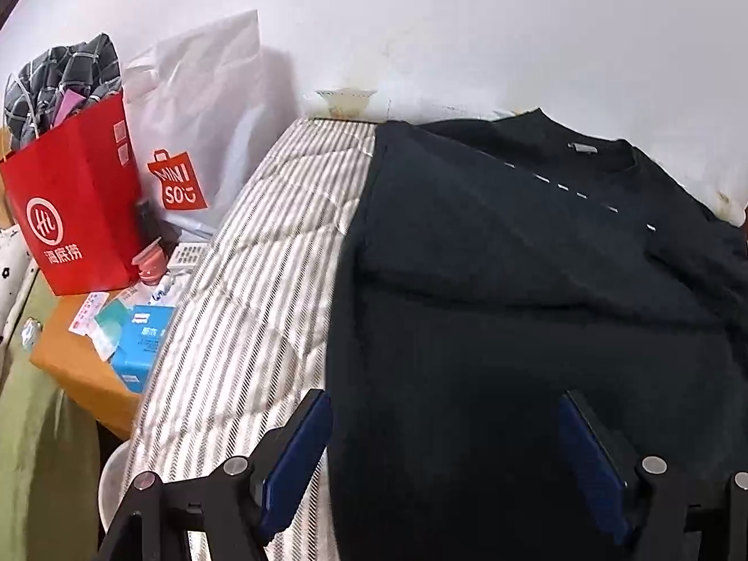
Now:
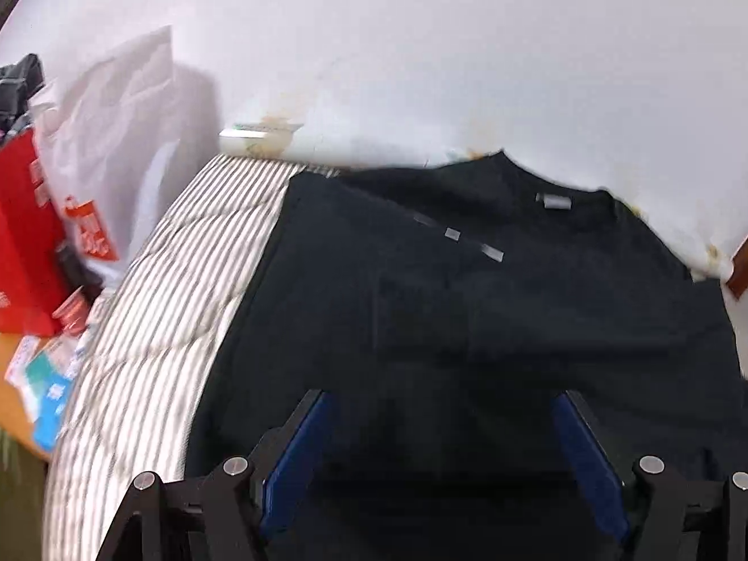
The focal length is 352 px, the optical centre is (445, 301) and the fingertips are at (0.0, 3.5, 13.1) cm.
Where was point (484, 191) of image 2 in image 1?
[528, 138]
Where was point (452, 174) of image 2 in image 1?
[502, 125]
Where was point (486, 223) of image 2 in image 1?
[531, 161]
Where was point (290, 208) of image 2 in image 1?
[380, 152]
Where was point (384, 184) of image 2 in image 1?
[452, 130]
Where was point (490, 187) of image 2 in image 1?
[532, 135]
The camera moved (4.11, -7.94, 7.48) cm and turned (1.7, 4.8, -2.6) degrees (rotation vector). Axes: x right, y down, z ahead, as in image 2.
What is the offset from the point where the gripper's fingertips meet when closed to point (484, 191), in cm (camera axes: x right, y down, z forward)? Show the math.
Same point in image 1: (528, 138)
Lens distortion: too large to triangulate
Estimated depth ≈ 34.0 cm
Right of the camera ≈ 3.9 cm
Down from the camera ≈ -11.1 cm
Offset = (right, down, depth) − fingertips = (3.9, -11.1, 34.0) − (0.0, 3.5, 13.1) = (3.9, -14.6, 20.9) cm
Between the fingers? no
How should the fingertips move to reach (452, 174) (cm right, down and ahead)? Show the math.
Same point in image 1: (502, 125)
Lens distortion: too large to triangulate
Estimated depth ≈ 33.4 cm
Right of the camera ≈ 0.7 cm
Down from the camera ≈ -12.7 cm
Offset = (right, down, depth) − fingertips = (0.7, -12.7, 33.4) − (0.0, 3.5, 13.1) = (0.7, -16.2, 20.3) cm
Between the fingers? no
